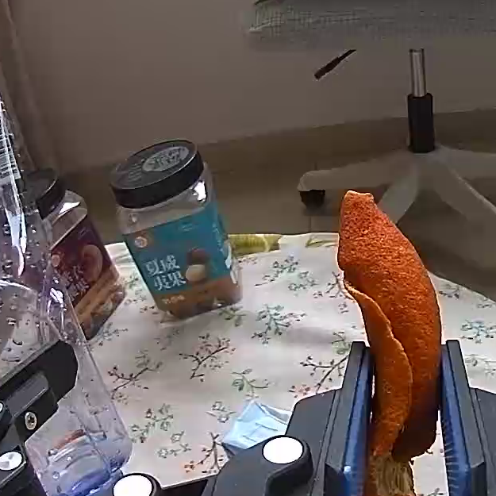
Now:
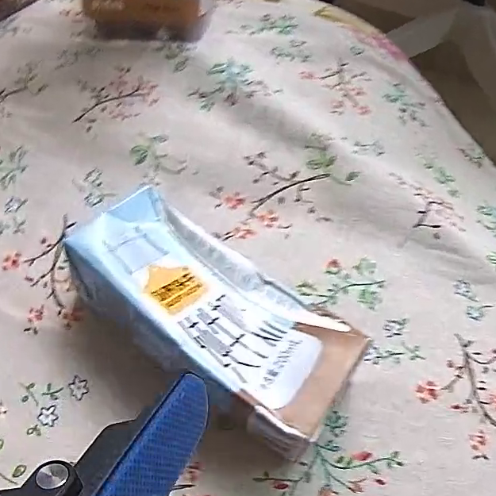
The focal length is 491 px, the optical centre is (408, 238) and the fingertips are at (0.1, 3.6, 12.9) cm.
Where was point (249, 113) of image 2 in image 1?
[292, 336]
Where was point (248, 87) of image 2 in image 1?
[285, 320]
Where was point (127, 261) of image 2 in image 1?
[257, 440]
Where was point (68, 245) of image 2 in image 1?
[223, 443]
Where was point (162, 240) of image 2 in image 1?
[272, 425]
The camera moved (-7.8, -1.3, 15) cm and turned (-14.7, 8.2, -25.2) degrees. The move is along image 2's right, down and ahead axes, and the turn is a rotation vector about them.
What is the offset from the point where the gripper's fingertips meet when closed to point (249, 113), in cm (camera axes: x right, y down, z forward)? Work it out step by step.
In image 1: (292, 336)
Lens distortion: large, but it has little effect on this depth
With the camera's turn undone = (292, 336) rotated by (14.7, -8.2, 25.2) degrees = (213, 137)
Shift in x = 213 - 249 = -36 px
Pixels from centre = 213 - 408 = -195 px
Depth = (focal length * move right - pixels from centre * move ahead) / shift = (491 * (-7.8) - (-195) * 15) / (-36) = (-3829.8 - (-2925)) / (-36) = -904.8 / (-36) = 25.1 cm
Right of the camera ~ -8.6 cm
Down from the camera ~ -6.7 cm
Offset = (right, down, depth) - fingertips = (-8.6, -6.7, 25.1) - (0.1, 3.6, 12.9) = (-8.7, -10.3, 12.2) cm
Between the fingers? no
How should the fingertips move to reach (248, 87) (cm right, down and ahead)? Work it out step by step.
In image 1: (285, 320)
Lens distortion: too large to triangulate
Depth by eye ~ 26.7 cm
Right of the camera ~ -9.4 cm
Down from the camera ~ -8.8 cm
Offset = (right, down, depth) - fingertips = (-9.4, -8.8, 26.7) - (0.1, 3.6, 12.9) = (-9.5, -12.4, 13.8) cm
Between the fingers? no
